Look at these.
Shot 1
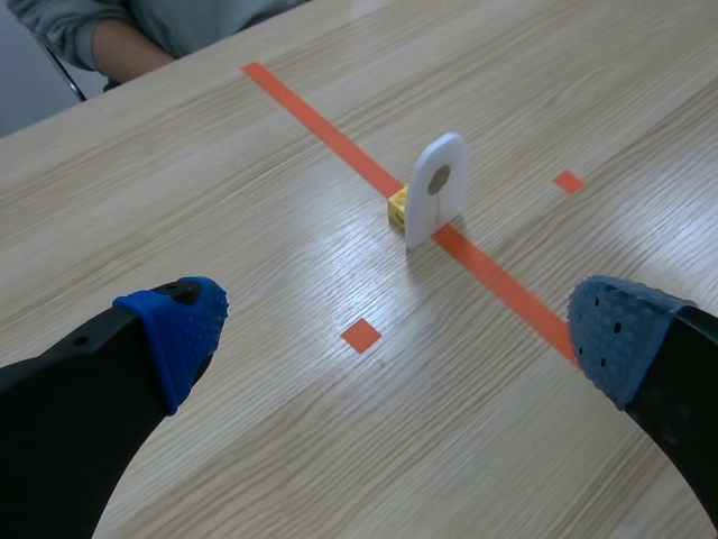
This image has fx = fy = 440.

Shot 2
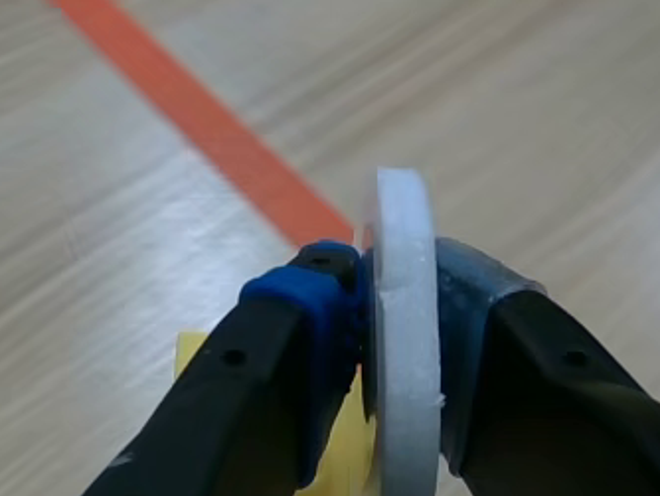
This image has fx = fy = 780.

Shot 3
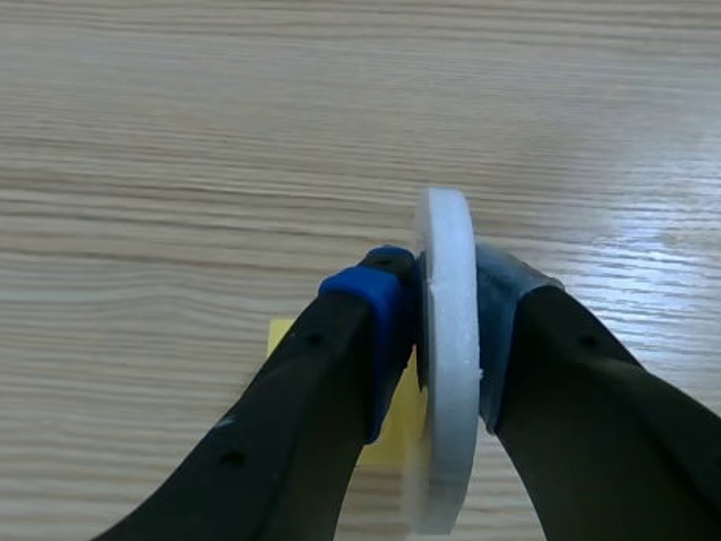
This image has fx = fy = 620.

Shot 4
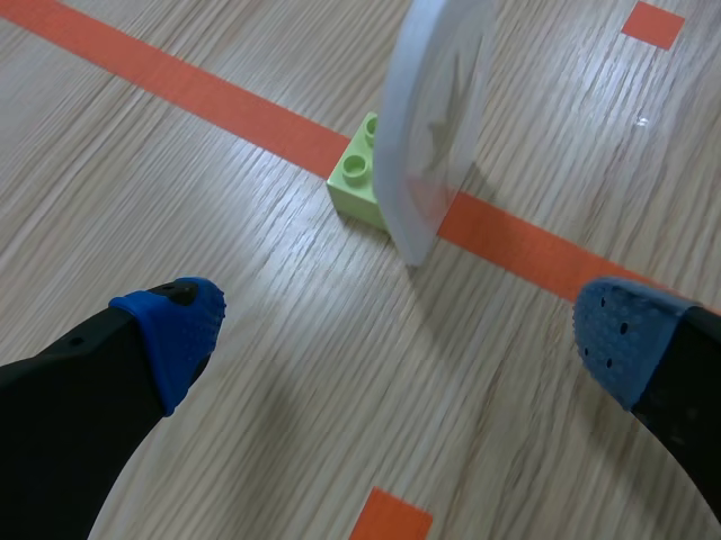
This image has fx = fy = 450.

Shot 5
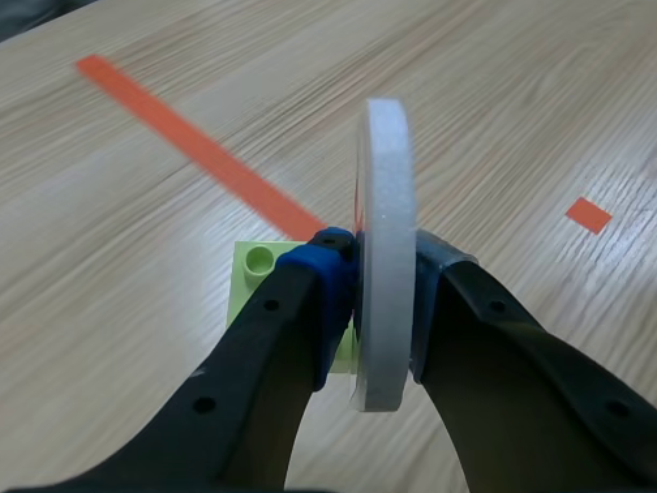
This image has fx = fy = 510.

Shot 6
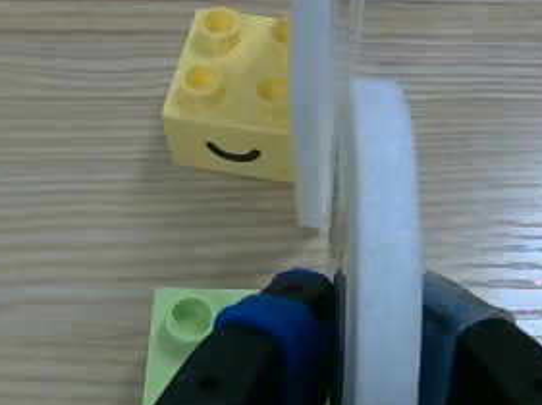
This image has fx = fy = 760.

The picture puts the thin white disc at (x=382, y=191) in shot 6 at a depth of 5 in.
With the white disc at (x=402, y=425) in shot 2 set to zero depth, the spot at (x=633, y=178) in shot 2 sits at 7 in.
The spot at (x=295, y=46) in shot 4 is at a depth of 8 in.
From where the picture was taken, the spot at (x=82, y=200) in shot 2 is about 10 in away.
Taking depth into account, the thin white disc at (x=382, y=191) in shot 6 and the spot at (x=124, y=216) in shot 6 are 3 in apart.
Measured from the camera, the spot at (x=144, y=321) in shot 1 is 3 in away.
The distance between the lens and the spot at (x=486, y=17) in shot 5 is 16 in.
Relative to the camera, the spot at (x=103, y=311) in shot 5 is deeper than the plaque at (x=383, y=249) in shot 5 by 6 in.
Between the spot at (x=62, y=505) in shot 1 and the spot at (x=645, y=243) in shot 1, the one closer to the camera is the spot at (x=62, y=505) in shot 1.
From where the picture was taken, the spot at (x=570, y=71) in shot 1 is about 17 in away.
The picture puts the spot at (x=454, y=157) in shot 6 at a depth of 7 in.
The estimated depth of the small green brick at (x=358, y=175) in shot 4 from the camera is 6 in.
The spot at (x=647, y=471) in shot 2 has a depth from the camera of 4 in.
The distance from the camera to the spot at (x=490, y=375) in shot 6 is 4 in.
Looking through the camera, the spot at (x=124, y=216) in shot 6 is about 7 in away.
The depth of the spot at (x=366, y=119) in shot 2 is 11 in.
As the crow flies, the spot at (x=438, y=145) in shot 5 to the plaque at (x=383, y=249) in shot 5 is 9 in.
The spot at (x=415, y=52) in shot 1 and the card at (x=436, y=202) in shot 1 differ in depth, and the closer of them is the card at (x=436, y=202) in shot 1.
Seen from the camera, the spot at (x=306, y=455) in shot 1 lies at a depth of 11 in.
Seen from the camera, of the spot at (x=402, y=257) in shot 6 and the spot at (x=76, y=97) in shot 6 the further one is the spot at (x=76, y=97) in shot 6.
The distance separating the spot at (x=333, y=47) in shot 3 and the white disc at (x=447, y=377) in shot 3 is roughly 6 in.
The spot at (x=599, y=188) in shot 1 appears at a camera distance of 14 in.
